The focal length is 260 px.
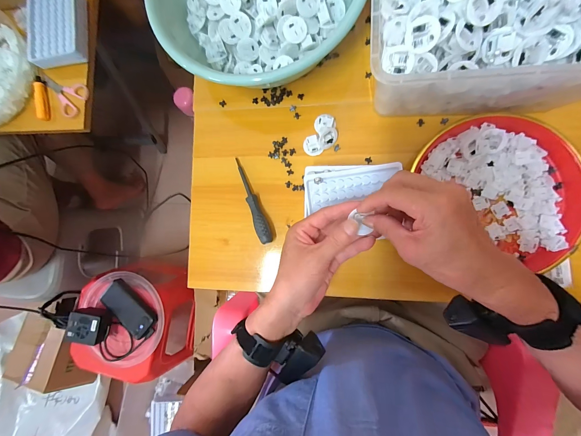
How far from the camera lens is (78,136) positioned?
711 millimetres

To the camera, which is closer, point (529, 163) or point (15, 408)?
point (529, 163)

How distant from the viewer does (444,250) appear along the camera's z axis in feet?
0.72

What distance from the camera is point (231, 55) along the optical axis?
15.67 inches

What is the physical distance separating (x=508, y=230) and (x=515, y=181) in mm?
67

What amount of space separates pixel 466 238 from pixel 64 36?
0.65m

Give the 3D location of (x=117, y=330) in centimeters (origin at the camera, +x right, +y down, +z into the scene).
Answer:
(-43.7, 28.3, 65.9)

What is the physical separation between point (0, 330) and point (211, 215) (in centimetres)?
82.3

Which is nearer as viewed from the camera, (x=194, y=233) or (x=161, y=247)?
(x=194, y=233)

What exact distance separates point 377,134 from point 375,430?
358mm

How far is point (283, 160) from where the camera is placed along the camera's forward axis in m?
0.41

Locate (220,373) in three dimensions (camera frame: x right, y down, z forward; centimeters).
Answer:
(-8.2, 18.2, 30.6)

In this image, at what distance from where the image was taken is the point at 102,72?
765 mm

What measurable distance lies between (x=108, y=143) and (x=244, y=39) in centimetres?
73.6

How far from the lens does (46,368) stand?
68.6 centimetres

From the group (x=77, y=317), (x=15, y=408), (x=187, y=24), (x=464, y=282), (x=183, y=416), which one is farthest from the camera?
(x=15, y=408)

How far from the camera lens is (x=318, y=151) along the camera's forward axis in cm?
40.3

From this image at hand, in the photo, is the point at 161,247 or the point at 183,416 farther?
the point at 161,247

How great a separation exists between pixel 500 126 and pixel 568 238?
0.17 m

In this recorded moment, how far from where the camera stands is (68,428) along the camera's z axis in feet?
2.42

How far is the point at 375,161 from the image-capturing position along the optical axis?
15.67 inches

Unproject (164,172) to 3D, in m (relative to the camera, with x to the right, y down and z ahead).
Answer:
(-0.461, -0.166, 0.957)

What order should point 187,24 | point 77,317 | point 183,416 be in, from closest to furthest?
point 183,416
point 187,24
point 77,317
